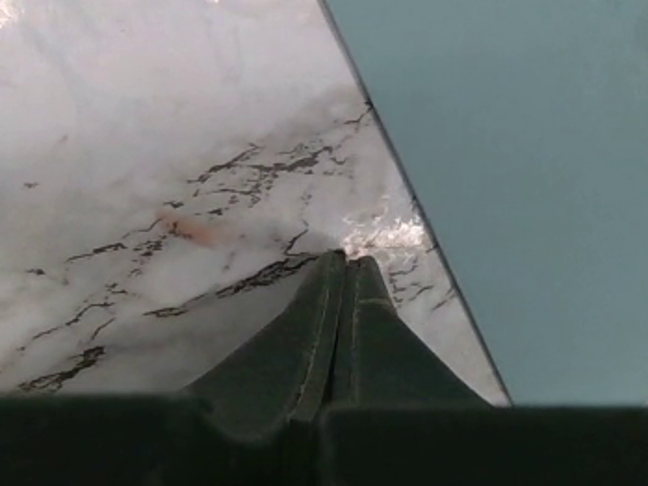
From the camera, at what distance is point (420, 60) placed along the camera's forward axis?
15.2cm

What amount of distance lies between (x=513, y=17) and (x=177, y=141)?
79mm

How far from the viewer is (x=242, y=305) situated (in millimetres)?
150

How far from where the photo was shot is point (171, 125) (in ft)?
0.457

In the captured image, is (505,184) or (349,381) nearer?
(349,381)

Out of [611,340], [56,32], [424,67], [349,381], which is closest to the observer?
[349,381]

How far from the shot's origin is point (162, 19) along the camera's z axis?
0.136m

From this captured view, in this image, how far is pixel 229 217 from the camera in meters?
0.146

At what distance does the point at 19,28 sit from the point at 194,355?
0.069 metres

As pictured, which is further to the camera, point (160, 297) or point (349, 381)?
point (160, 297)

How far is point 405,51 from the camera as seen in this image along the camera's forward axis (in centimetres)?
15.1

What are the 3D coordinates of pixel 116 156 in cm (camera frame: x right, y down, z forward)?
(-3.8, -1.6, 13.7)

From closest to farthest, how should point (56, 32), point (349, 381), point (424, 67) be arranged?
point (349, 381)
point (56, 32)
point (424, 67)

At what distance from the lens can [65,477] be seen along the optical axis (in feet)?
0.109

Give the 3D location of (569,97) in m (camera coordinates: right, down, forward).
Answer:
(0.058, -0.034, 0.166)

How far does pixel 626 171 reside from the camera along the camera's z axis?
0.175 m

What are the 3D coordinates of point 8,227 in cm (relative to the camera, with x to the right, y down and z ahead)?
(-5.6, -0.3, 13.3)

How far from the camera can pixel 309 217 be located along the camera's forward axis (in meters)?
0.151

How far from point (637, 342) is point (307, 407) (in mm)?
135

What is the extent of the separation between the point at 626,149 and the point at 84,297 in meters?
0.128

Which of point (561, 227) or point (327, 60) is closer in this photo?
point (327, 60)

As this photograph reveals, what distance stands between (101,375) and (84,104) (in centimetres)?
5.1

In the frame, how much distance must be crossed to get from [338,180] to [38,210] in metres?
0.058
